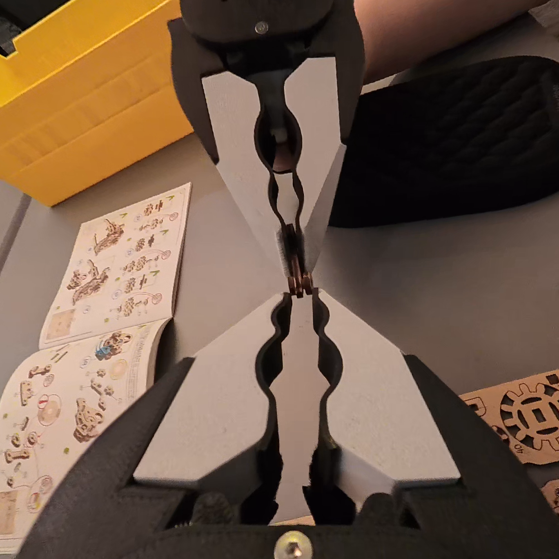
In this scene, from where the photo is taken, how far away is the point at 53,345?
11.88 inches

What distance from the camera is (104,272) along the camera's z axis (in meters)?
0.329

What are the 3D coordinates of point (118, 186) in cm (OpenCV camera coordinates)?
(-18.0, -9.8, 40.9)

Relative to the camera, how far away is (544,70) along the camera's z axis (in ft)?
0.727

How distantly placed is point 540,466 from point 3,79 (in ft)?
2.212

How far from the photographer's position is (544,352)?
0.486 feet

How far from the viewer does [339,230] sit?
0.243 metres

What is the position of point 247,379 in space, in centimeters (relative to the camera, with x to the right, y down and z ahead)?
(-0.8, 2.8, 8.5)

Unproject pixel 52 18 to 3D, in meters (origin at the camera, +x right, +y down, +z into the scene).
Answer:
(-0.274, -0.309, 0.478)

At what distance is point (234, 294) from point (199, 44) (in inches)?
5.62

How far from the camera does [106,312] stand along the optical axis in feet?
0.959

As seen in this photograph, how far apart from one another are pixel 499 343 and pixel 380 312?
65 mm

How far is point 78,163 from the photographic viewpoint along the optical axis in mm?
409

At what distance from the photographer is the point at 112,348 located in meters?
0.250

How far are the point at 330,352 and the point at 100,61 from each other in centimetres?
36.2

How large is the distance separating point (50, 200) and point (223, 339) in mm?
438

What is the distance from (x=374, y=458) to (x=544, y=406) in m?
0.126

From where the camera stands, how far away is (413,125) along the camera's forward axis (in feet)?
0.797
